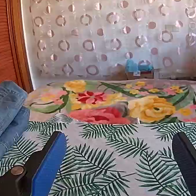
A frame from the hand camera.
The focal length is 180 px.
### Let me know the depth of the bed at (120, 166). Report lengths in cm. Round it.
Close to 37 centimeters.

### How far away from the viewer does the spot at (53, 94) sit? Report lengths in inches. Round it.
Close to 50 inches.

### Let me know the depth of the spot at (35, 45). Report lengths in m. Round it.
Around 2.13 meters.

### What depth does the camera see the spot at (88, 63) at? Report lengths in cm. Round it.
I'd estimate 212 centimeters.

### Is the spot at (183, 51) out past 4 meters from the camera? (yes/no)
no

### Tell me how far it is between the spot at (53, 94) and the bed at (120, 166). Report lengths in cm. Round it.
They're about 99 centimeters apart.

